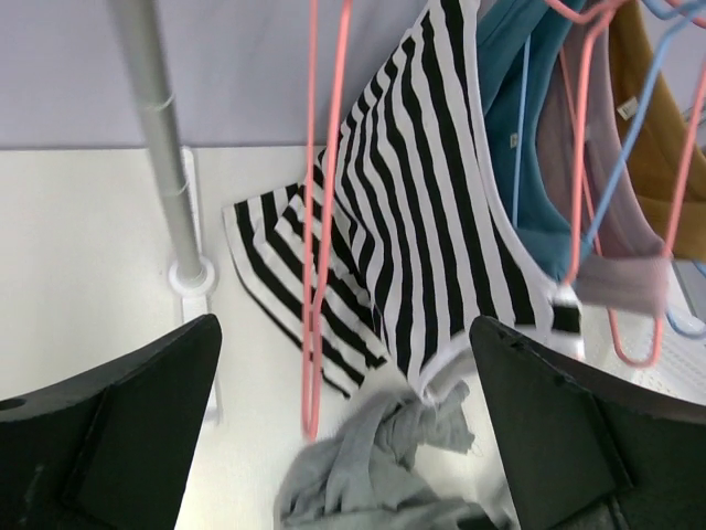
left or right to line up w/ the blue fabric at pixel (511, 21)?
Hmm, right.
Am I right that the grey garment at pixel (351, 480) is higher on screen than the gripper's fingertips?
Nope.
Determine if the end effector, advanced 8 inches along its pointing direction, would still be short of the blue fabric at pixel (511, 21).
Yep.
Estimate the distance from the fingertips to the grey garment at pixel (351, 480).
It's 15.2 inches.
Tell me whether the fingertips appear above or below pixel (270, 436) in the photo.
In the photo, the fingertips are above pixel (270, 436).
